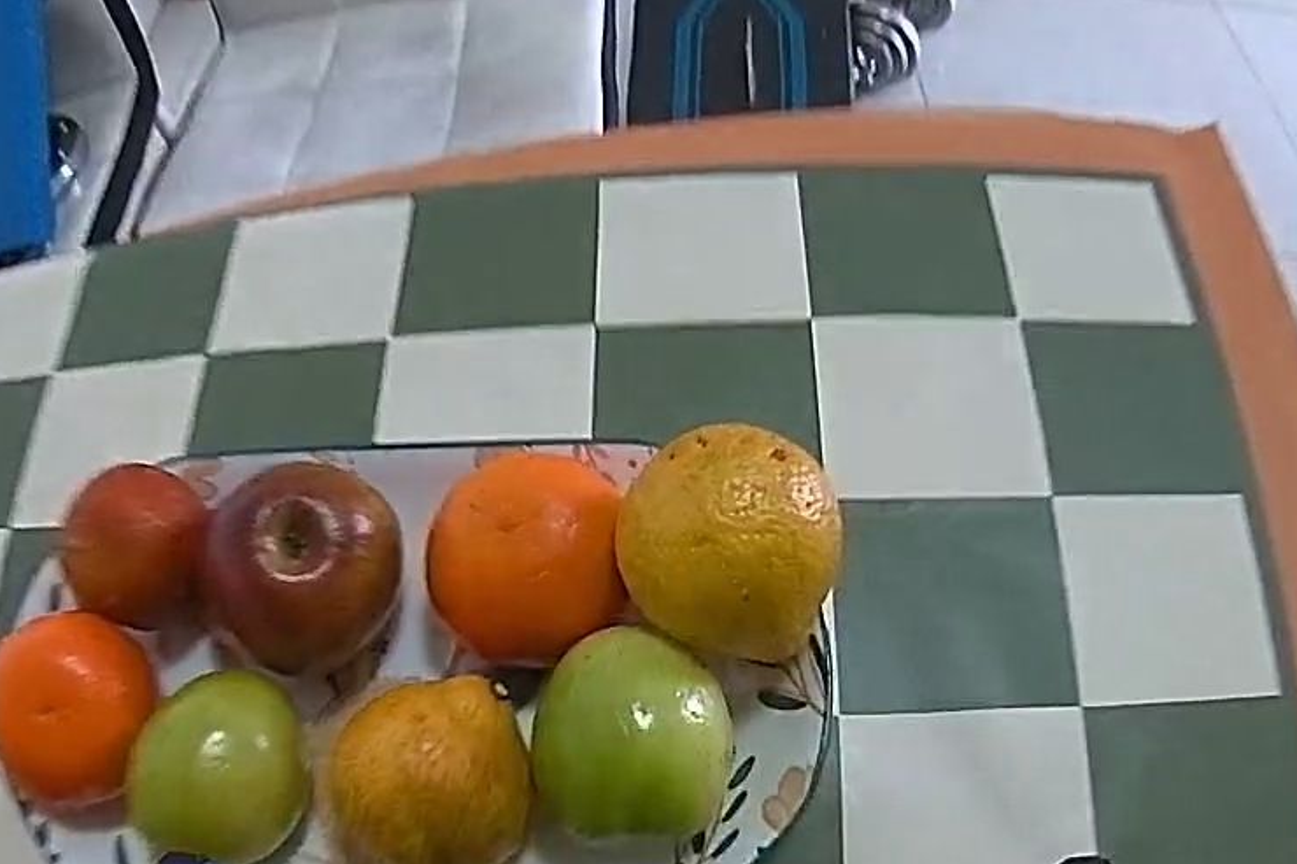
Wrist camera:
The estimated width of the green apple at (x=633, y=736) is 5.2 centimeters.
In this image, the depth of the green apple at (x=633, y=736) is roughly 27.4 centimeters.
